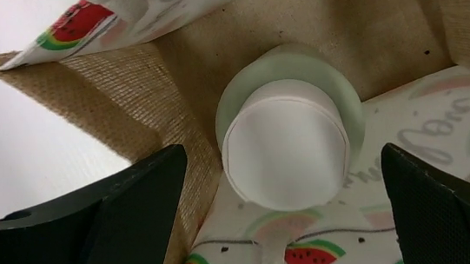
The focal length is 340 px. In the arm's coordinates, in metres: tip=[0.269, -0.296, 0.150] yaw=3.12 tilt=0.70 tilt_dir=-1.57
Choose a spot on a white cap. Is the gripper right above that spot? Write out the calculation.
White cap: pixel (287, 148)
Going straight down, the gripper lands at: (280, 152)
Error right in the image: about 0.004 m
Error up in the image: about 0.011 m
Image right, in the arm's axes = (cos(yaw), sin(yaw)) = (cos(3.12), sin(3.12)) = (-1.000, 0.022)
Image up, in the arm's axes = (-sin(yaw), cos(yaw)) = (-0.022, -1.000)
Move = error right * image right + error up * image up = 0.004 * (-1.000, 0.022) + 0.011 * (-0.022, -1.000) = (-0.004, -0.011) m
Target = tip + move = (0.269, -0.296) + (-0.004, -0.011) = (0.265, -0.307) m
Length of the move = sqrt((-0.004)^2 + (-0.011)^2) = 0.012 m
Lined up (within 0.02 m)? 0.012 < 0.02, so yes
